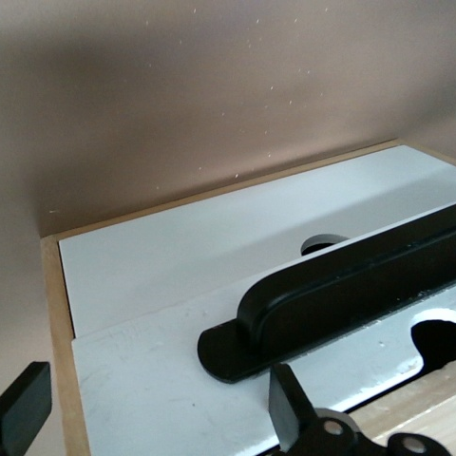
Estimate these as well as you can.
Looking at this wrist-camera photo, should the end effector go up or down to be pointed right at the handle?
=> up
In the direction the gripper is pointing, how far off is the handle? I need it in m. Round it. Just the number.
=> 0.02
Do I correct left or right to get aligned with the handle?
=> right
